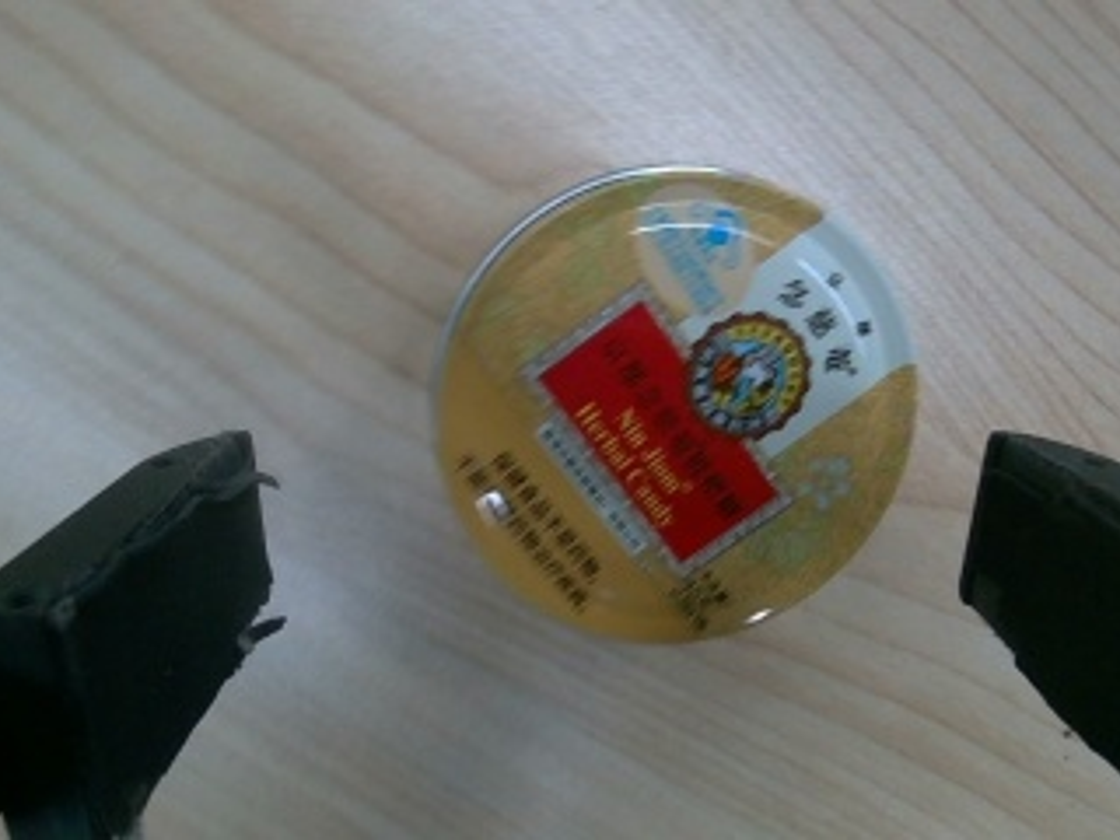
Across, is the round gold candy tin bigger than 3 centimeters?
yep
